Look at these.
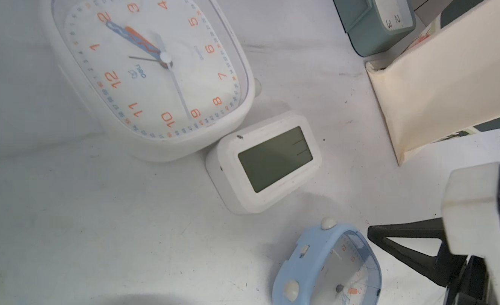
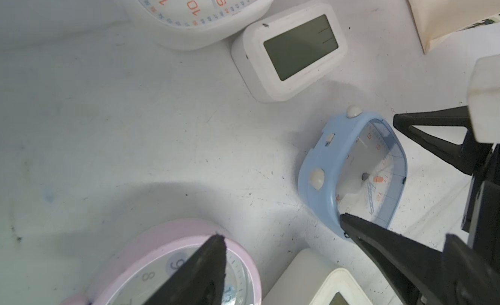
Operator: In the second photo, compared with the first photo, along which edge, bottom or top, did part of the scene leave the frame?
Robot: top
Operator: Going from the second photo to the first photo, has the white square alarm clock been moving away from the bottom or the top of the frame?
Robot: the top
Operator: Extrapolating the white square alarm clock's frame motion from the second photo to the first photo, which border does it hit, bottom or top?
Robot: bottom
